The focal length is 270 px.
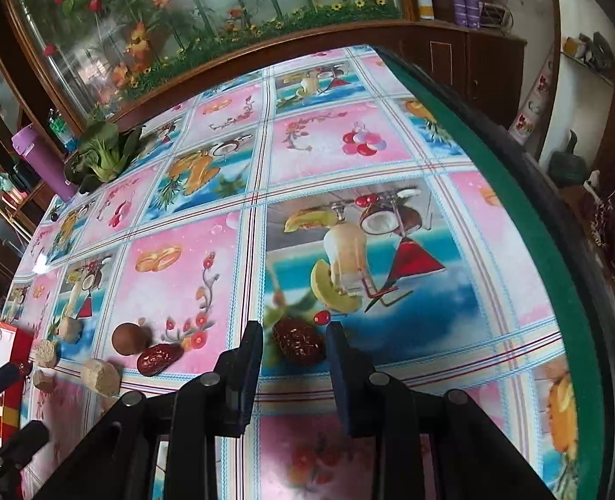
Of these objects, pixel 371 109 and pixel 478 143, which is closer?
pixel 478 143

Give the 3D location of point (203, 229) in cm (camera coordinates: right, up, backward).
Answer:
(-8.5, 1.7, -20.5)

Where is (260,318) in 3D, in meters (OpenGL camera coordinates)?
(-0.027, -0.039, -0.148)

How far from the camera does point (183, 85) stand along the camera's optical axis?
36.52 inches

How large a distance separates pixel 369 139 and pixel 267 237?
0.13 meters

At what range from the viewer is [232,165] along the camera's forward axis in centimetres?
25.3

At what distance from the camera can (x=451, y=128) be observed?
0.706 feet

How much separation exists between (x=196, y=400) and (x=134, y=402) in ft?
0.07

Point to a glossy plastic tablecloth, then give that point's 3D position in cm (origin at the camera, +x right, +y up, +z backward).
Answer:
(192, 270), at (-8.4, -1.4, -18.3)

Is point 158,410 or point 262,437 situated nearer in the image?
point 158,410

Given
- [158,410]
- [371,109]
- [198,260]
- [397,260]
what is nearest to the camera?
[158,410]

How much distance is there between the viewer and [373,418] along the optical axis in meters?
0.07

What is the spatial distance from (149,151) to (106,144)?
0.08 m

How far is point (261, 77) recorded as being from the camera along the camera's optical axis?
1.241 ft

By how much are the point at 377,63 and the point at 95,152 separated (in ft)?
1.52

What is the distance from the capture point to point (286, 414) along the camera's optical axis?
0.11 m

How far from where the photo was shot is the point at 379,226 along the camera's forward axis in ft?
0.55

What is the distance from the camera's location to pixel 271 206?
20.0 cm
